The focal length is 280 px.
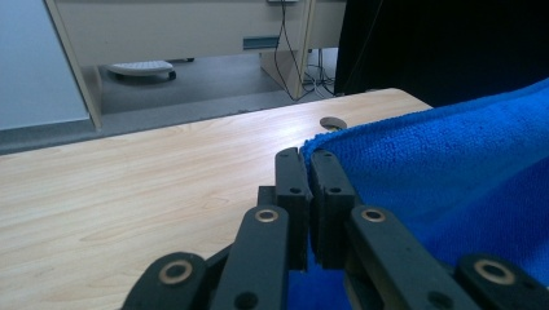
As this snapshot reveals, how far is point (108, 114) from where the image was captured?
58.66 inches

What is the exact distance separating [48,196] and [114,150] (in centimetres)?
9.9

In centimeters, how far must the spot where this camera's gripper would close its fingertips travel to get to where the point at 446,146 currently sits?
8.8

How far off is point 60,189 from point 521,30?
145.2 cm

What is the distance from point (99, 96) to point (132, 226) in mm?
1552

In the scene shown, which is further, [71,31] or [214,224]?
[71,31]

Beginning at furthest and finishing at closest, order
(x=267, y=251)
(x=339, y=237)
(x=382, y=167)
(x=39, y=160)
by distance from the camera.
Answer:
(x=39, y=160) > (x=382, y=167) > (x=339, y=237) > (x=267, y=251)

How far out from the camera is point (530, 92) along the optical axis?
6.88 inches

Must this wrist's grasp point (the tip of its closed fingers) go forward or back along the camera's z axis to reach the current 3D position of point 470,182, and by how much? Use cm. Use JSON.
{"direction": "forward", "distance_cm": 5.4}

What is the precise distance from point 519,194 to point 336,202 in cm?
17.4

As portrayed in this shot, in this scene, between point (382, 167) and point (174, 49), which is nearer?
point (382, 167)

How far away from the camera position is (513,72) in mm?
1083

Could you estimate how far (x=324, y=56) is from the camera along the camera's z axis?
232.6 centimetres

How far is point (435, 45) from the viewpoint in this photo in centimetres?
133.8

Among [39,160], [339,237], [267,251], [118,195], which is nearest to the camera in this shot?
[267,251]

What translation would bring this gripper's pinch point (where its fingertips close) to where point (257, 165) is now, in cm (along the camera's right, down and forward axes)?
(-3.5, 0.8, 28.5)

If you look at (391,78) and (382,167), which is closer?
(382,167)

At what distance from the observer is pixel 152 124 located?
1452 mm

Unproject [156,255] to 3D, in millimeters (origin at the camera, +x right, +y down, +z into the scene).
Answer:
(-119, 100, 280)

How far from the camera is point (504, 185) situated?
0.179 m

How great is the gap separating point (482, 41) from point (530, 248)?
129.9cm

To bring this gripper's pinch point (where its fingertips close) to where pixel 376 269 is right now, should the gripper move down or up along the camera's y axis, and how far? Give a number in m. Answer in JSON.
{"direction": "down", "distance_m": 0.016}

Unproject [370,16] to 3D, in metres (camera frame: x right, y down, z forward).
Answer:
(0.483, -0.701, 1.406)

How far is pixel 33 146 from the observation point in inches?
48.63

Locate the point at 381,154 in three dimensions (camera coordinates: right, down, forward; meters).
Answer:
(0.052, 0.000, 0.138)

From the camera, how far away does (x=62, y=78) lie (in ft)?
3.918

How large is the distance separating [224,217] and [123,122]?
53.45 inches
